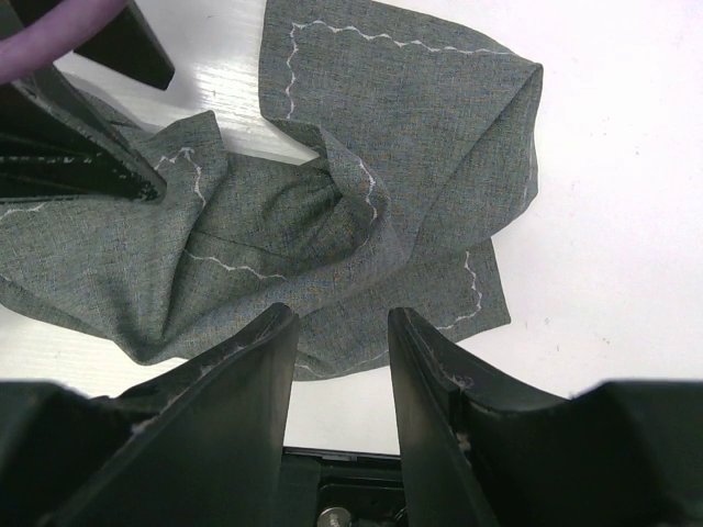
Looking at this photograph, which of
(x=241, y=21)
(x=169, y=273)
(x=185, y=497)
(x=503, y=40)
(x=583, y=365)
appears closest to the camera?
(x=185, y=497)

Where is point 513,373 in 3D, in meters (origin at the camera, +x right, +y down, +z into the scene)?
(0.141, 0.097, 0.368)

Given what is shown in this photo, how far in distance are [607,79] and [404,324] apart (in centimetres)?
31.2

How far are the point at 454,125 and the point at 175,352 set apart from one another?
22.7 cm

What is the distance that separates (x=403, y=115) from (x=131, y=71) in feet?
0.535

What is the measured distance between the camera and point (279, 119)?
260mm

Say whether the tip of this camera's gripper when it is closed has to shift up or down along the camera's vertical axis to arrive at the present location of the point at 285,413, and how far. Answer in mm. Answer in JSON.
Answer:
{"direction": "down", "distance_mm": 27}

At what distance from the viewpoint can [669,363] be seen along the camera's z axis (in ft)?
1.297

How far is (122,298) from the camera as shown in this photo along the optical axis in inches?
10.38

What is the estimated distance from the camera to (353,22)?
0.930ft

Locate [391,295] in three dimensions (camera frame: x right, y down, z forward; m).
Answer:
(0.033, 0.027, 0.331)

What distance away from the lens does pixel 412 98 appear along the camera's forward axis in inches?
11.33

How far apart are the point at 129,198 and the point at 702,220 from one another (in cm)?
43.8

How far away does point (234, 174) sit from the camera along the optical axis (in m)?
0.272

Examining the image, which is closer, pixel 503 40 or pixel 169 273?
pixel 169 273

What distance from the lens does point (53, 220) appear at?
25.8cm

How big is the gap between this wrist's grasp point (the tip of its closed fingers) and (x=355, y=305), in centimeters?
17.8

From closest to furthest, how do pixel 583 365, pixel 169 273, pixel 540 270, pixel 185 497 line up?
1. pixel 185 497
2. pixel 169 273
3. pixel 540 270
4. pixel 583 365

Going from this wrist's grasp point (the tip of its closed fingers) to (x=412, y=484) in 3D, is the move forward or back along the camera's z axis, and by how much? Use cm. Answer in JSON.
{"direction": "back", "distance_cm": 4.7}

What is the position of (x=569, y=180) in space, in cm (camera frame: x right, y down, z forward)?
(17.3, -6.3, 33.6)

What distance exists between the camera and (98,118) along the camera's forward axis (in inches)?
6.06

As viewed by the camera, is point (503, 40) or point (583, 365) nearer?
point (503, 40)

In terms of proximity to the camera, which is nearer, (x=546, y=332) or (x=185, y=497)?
(x=185, y=497)

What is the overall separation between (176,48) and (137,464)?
0.936 ft

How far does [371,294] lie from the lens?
32.7cm

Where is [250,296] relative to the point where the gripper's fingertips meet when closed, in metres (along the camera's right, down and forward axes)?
(-0.056, 0.003, 0.107)

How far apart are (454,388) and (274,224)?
230mm
